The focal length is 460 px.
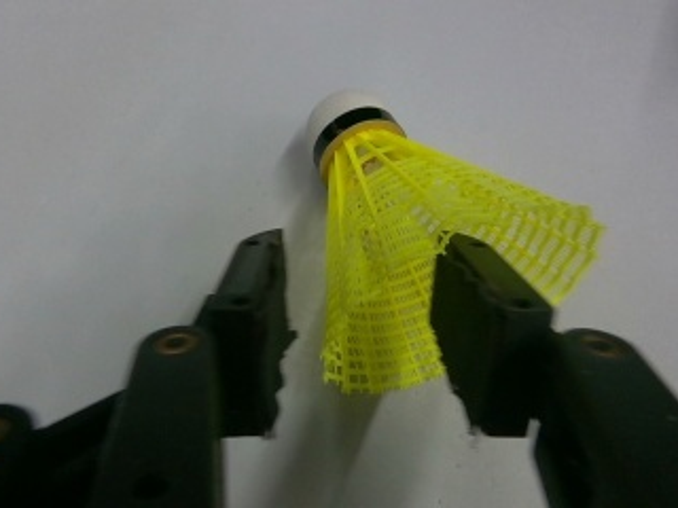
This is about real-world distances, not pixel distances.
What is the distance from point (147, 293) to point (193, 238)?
0.020 m

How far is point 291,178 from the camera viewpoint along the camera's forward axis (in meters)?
0.142

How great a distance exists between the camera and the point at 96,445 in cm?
6.2

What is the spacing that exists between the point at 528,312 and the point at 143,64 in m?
0.147

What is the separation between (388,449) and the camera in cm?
11.6

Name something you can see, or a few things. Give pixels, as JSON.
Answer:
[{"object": "yellow shuttlecock", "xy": [420, 255]}]

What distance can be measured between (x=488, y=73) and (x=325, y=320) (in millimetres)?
107

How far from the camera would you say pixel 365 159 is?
0.100 meters

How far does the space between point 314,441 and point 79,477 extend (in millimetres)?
65

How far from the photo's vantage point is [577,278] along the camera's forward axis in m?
0.136

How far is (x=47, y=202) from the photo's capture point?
0.133 metres

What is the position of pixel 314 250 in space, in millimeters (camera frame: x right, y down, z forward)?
(-7, -1, 134)

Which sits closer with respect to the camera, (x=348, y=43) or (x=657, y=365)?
(x=657, y=365)

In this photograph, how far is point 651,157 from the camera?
6.16 inches

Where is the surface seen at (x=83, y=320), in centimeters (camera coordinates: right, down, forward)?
(-6.9, 1.8, 12.1)

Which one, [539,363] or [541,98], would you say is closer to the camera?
[539,363]

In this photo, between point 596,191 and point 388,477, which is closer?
point 388,477

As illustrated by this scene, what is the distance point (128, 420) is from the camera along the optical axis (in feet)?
0.174
